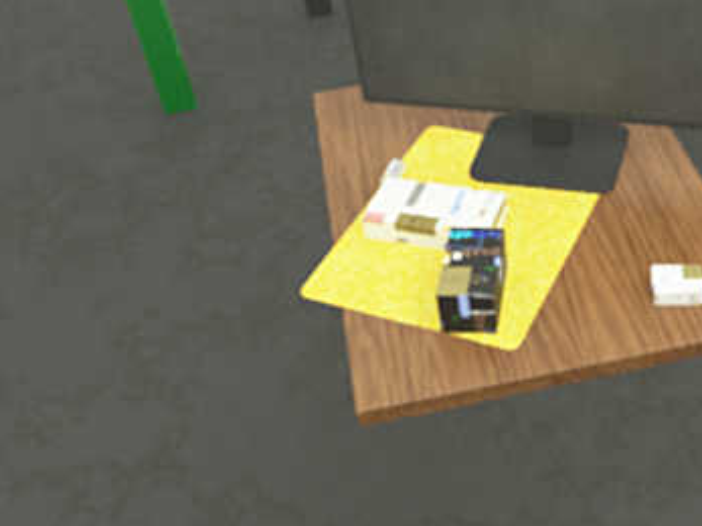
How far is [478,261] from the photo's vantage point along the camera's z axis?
1.246 metres

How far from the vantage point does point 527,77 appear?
141.4 cm

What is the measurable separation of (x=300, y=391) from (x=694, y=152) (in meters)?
1.223

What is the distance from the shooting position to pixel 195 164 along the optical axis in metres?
2.914

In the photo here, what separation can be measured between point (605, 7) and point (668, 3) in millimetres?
82

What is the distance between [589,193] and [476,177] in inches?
6.63

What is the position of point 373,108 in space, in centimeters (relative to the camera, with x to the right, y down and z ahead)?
(3.8, -25.5, 166.7)

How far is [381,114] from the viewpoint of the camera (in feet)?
5.414

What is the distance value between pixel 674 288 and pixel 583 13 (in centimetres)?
38.7

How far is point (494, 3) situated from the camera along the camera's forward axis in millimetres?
1353

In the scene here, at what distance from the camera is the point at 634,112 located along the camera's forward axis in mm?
1387

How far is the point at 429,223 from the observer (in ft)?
4.477

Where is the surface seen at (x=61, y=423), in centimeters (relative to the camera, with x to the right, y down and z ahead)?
(-60.9, 34.2, 226.3)

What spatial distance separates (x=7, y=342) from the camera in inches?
97.92

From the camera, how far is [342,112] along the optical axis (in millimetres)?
1672

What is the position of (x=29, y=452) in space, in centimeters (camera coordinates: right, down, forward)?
(-66.1, 39.2, 221.9)
